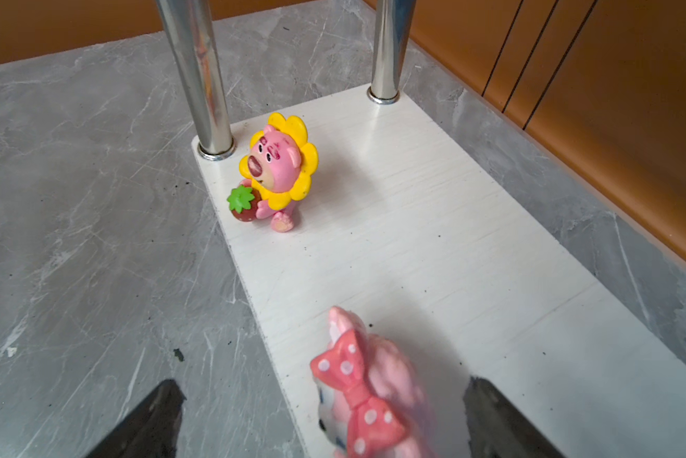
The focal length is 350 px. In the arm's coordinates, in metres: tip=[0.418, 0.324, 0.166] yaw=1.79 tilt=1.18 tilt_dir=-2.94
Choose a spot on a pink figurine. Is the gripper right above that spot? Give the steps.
Pink figurine: at (374, 411)
Where the gripper would land: (312, 449)
Gap right in the picture ≈ 0.019 m
Gap up in the picture ≈ 0.002 m
Picture right, in the arm's axes = (cos(yaw), sin(yaw)) = (cos(1.79), sin(1.79)) = (-0.217, 0.976)
Picture up, in the arm's axes = (-sin(yaw), cos(yaw)) = (-0.976, -0.217)
Move = gap right × picture right + gap up × picture up = 0.019 × (-0.217, 0.976) + 0.002 × (-0.976, -0.217) = (-0.006, 0.018) m
New position = tip + move = (0.418, 0.324) + (-0.006, 0.018) = (0.412, 0.342) m
Distance to move = √((-0.006)² + 0.018²) = 0.019 m
Lined up (within 0.02 m)? 0.019 < 0.02, so yes
